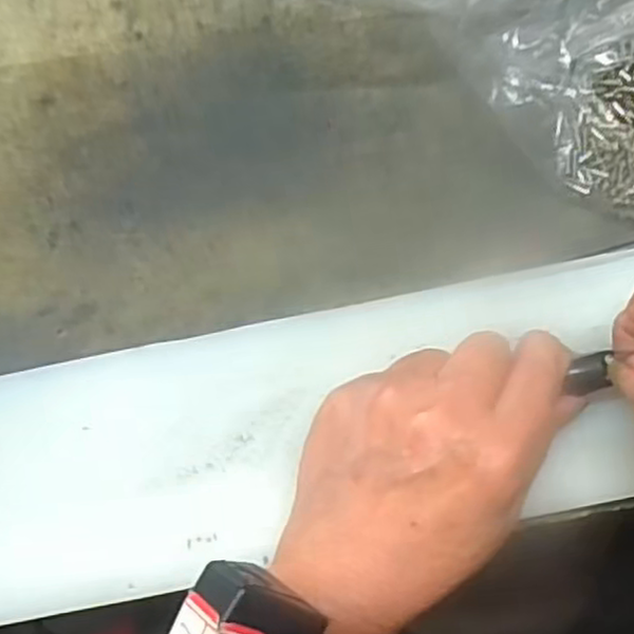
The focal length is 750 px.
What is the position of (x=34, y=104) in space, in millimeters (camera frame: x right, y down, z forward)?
(-113, -80, 347)

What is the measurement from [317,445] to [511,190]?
0.14 meters

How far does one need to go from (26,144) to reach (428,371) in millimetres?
199

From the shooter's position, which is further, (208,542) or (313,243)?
(313,243)

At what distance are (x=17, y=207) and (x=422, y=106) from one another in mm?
168

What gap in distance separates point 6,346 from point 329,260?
0.436 ft

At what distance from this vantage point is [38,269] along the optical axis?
323 millimetres

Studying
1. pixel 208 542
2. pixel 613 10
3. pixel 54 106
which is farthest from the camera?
pixel 54 106

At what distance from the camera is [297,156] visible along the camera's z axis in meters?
0.33

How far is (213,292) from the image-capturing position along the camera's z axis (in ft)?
1.04

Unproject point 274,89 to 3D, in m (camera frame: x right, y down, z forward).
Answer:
(-0.015, -0.086, 0.339)

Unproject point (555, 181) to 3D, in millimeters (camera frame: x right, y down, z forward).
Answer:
(95, -50, 313)

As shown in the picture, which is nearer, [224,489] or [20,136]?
[224,489]

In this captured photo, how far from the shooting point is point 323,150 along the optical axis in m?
0.33

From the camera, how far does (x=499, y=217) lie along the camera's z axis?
31.3 cm

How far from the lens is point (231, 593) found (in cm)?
18.5

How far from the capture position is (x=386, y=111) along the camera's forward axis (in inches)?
13.09

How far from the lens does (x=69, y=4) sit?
0.36 meters

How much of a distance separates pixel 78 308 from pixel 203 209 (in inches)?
2.49

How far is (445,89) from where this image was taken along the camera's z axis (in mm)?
330

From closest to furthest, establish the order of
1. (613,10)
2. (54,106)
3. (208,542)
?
1. (208,542)
2. (613,10)
3. (54,106)

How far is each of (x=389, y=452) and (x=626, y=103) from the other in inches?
6.87
